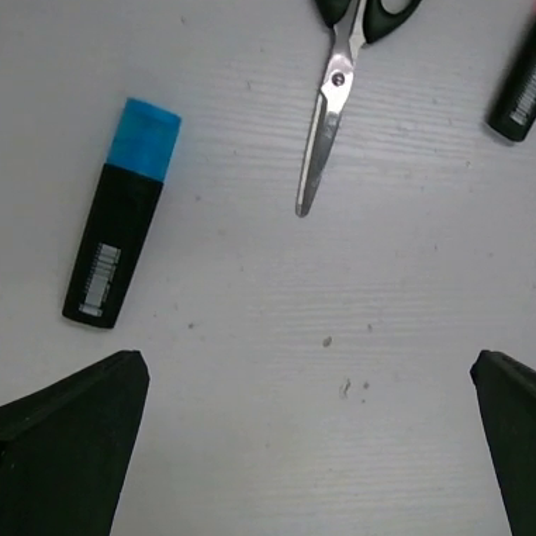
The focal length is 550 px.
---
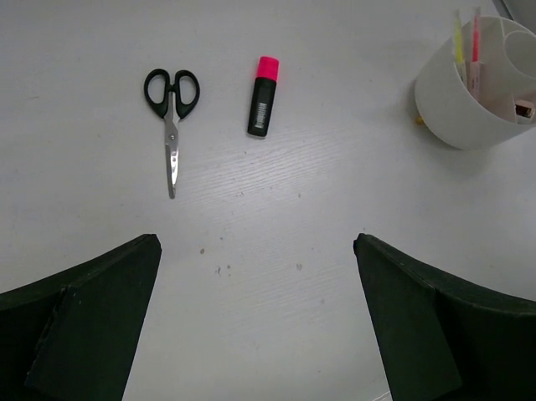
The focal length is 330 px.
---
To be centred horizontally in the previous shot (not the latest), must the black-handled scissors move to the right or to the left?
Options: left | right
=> left
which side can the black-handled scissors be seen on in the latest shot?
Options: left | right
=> left
